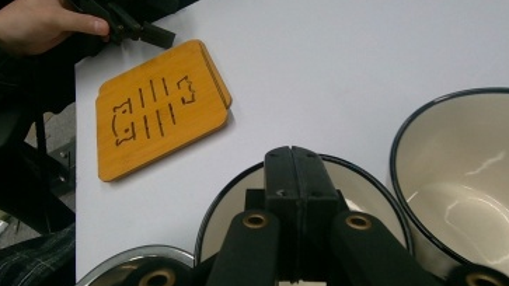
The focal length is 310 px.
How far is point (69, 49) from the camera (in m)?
0.45
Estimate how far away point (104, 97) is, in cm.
37.2
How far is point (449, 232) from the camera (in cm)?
19.3
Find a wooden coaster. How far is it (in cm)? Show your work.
Pixel: (163, 103)
Edges: (97, 137), (219, 76)
Size in pixels = sqrt((219 - 97)**2 + (137 - 76)**2) = 136 px
Physical size ~ 15.1 cm
Distance = focal length * physical size / size in pixels = 310 * 15.1 / 136 = 34.4 cm
